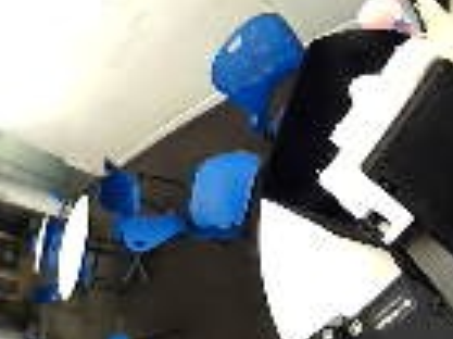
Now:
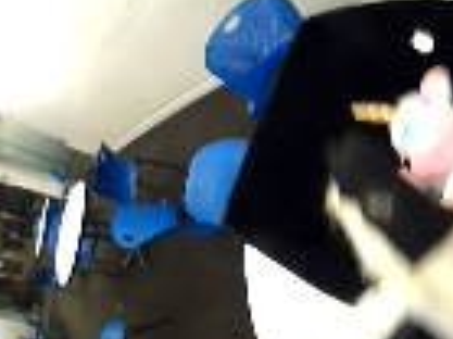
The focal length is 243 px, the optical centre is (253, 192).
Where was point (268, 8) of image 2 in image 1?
[269, 29]
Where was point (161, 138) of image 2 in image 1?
[160, 157]
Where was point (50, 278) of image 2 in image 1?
[50, 295]
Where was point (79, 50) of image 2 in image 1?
[82, 69]
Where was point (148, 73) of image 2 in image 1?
[148, 92]
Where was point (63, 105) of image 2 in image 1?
[64, 124]
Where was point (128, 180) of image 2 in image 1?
[131, 194]
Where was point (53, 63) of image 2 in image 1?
[56, 81]
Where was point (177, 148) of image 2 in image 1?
[177, 165]
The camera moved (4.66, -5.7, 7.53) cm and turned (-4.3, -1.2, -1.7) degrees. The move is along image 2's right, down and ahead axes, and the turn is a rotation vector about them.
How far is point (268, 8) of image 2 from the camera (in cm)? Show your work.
In image 1: (269, 29)
Lens distortion: too large to triangulate
Depth ~ 83.3 cm
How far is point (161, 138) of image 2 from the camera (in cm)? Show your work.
In image 1: (160, 157)
Lens distortion: small
Without the rotation = (160, 157) rotated by (4.3, 1.2, 1.7) degrees = (166, 136)
Parallax in x = 166 - 161 = 5 px, too small to triangulate
Depth ~ 307.8 cm
